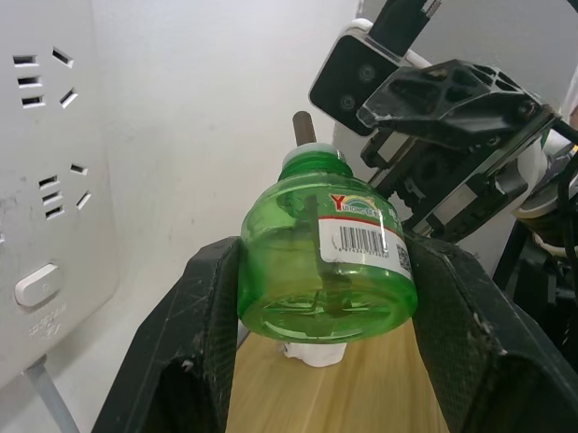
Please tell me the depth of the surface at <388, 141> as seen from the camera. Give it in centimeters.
15.1 cm
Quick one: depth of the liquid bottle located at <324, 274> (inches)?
3.0 in
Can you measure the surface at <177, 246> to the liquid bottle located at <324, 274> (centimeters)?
24.1 cm
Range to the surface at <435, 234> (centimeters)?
14.8 cm
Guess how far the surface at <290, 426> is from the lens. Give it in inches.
13.6 in
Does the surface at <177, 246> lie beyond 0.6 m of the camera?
no
